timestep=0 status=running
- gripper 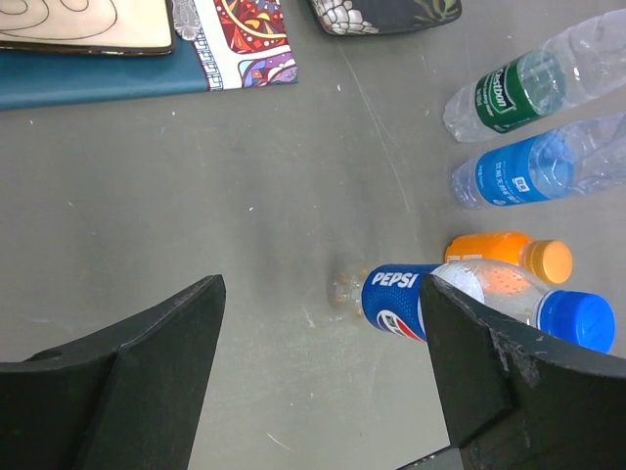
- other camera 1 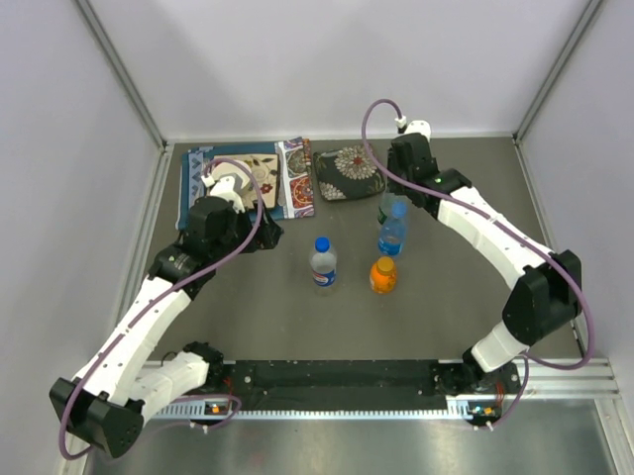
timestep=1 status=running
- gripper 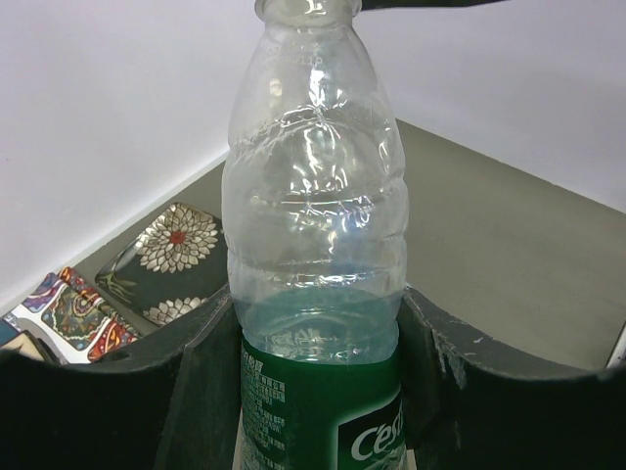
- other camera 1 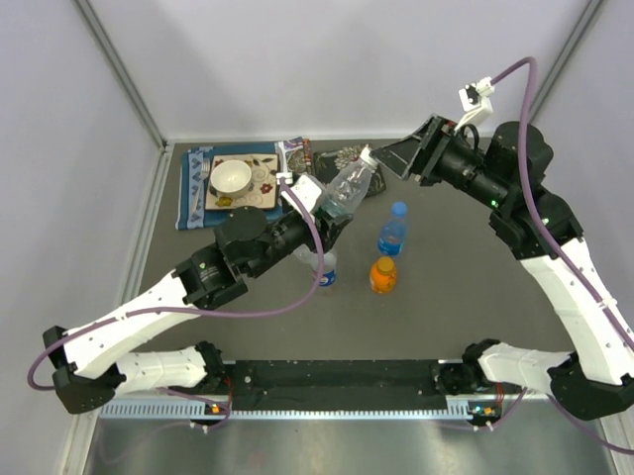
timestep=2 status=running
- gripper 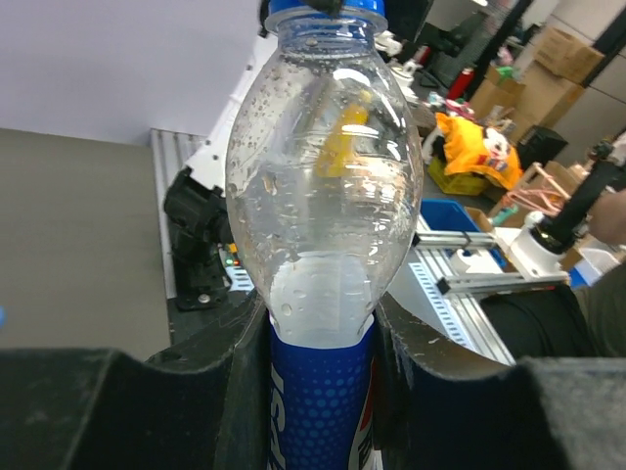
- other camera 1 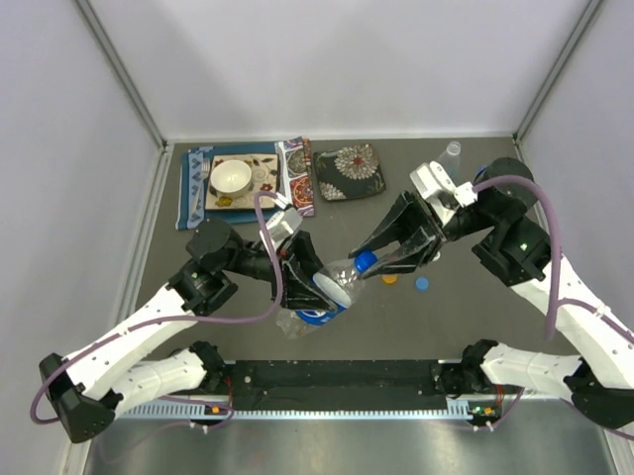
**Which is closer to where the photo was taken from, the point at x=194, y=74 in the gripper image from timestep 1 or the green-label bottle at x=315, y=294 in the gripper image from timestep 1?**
The green-label bottle at x=315, y=294 in the gripper image from timestep 1.

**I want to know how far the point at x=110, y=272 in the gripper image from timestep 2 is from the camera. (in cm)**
Approximately 51.3cm.

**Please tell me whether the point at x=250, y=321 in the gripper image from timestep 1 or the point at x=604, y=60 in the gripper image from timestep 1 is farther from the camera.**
The point at x=604, y=60 in the gripper image from timestep 1.

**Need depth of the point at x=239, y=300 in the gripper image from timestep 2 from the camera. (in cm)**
Approximately 56.2cm.

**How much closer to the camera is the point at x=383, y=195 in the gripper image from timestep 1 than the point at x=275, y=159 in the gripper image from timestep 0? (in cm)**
26.6cm.

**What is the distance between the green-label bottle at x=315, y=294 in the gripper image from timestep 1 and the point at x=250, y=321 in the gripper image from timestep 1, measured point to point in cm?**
Approximately 2.2cm.

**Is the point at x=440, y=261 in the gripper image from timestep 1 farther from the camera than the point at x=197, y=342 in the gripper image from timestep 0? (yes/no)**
Yes.

